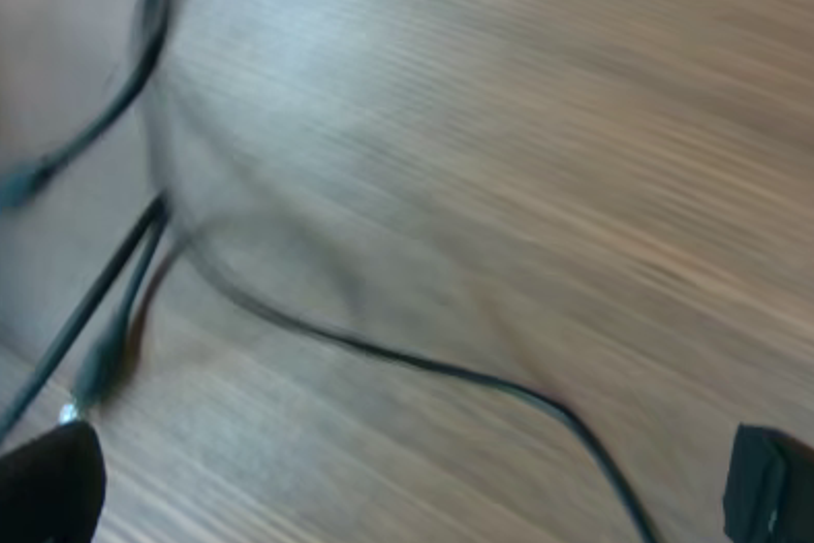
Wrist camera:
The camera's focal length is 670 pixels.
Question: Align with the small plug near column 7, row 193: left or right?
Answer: Left.

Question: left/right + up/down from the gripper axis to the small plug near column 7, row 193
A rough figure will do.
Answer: Left 17 cm; down 3 cm.

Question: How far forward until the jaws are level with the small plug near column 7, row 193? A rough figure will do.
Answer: 18 cm.

